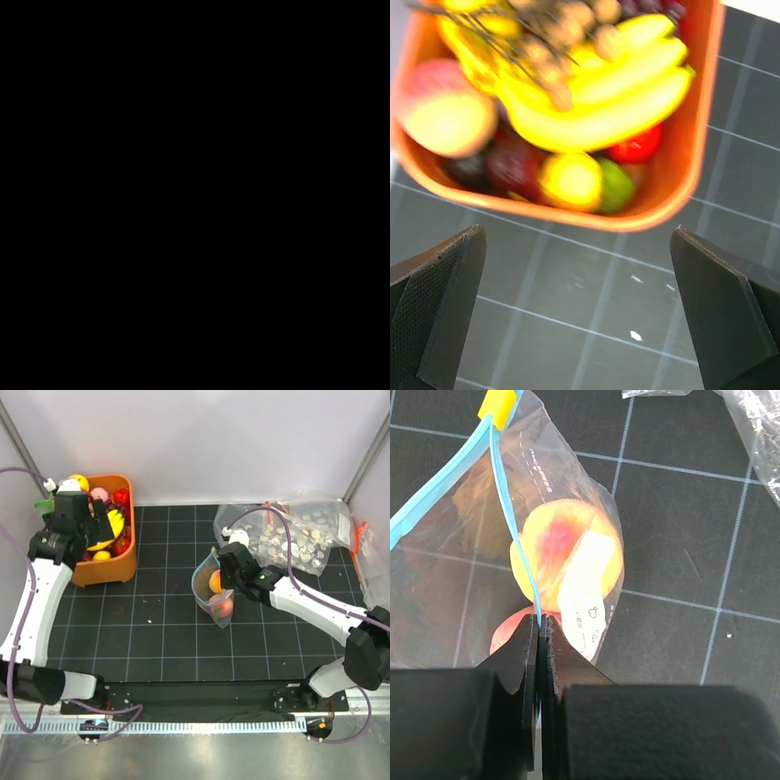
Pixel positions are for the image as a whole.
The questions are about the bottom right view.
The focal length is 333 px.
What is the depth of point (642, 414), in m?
0.275
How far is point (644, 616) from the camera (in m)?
0.279
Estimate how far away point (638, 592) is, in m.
0.279
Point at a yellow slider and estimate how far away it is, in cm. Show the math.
Pixel: (500, 403)
Endpoints: (484, 399), (511, 410)
Size in the image = √((511 − 484)² + (410 − 399)²) = 29 px
Actual size ≈ 1.1 cm
Distance from the camera = focal length × actual size / size in the image = 333 × 1.1 / 29 = 12.6 cm
